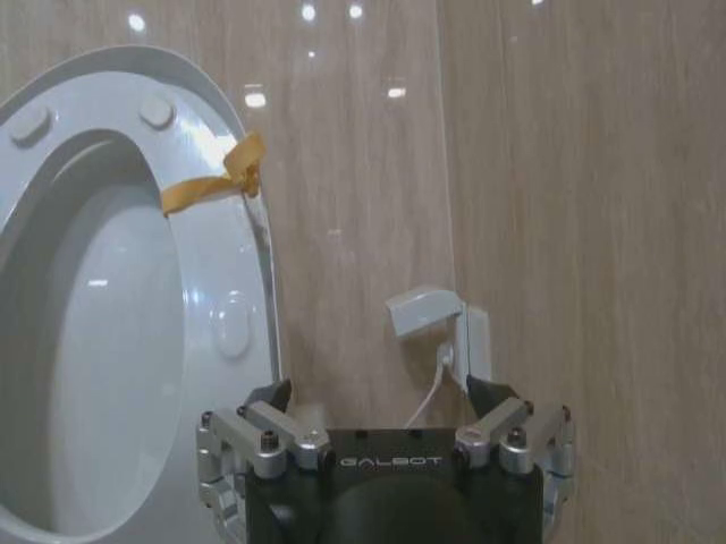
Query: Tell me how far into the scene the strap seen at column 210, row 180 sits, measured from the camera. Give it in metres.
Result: 0.371
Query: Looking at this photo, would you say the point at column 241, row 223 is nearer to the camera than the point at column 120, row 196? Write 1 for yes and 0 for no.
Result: 1
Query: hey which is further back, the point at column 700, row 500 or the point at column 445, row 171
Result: point at column 445, row 171
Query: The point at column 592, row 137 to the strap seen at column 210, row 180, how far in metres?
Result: 0.377
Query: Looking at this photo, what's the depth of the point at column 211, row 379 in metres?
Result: 0.323
